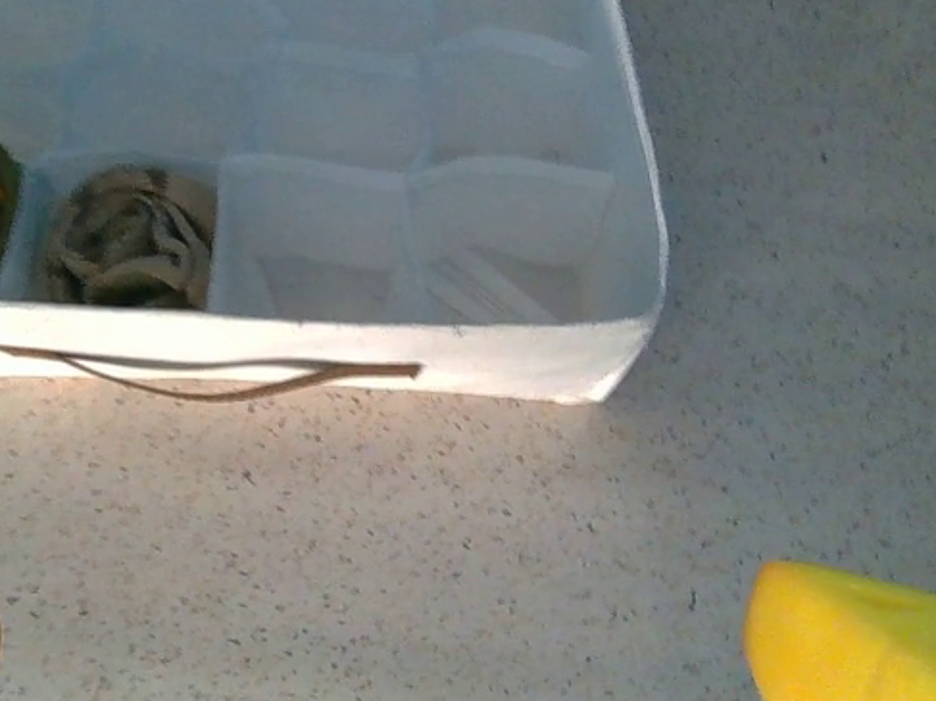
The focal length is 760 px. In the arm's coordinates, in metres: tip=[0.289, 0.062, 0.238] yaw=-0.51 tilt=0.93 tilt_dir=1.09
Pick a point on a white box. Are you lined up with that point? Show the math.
White box: at (375, 47)
Spot straight below the gripper: (393, 675)
Offset right in the picture ~ -0.001 m
Offset up in the picture ~ 0.247 m
Picture right, in the arm's axes = (cos(yaw), sin(yaw)) = (cos(-0.51), sin(-0.51)) = (0.873, -0.488)
Picture up, in the arm's axes = (-sin(yaw), cos(yaw)) = (0.488, 0.873)
Move = offset right * picture right + offset up * picture up = -0.001 * (0.873, -0.488) + 0.247 * (0.488, 0.873) = (0.120, 0.216) m
Goal = tip + move = (0.289, 0.062) + (0.120, 0.216) = (0.409, 0.278) m
Length of the move = sqrt(0.120**2 + 0.216**2) = 0.247 m
Lined up (within 0.02 m)? 0.247 >= 0.02, so no
